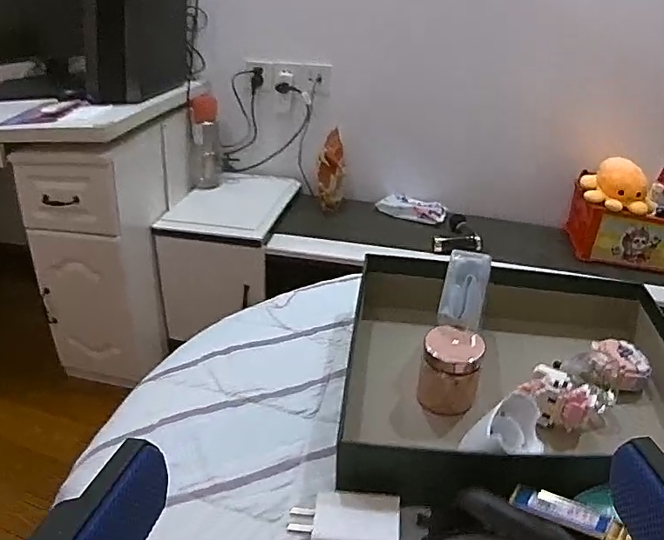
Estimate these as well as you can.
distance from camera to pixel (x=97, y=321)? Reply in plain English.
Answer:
51.2 inches from the camera.
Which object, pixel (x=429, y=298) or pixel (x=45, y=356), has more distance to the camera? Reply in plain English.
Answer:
Pixel (x=45, y=356), it's more distant.
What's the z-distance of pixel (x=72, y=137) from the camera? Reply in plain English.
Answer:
It's about 41.5 inches away.
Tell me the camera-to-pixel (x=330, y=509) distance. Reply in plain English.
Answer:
That's 11.4 inches.
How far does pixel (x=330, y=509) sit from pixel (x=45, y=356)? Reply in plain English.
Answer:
It's about 58.8 inches.
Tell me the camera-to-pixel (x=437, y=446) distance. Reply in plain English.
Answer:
It's 14.2 inches away.
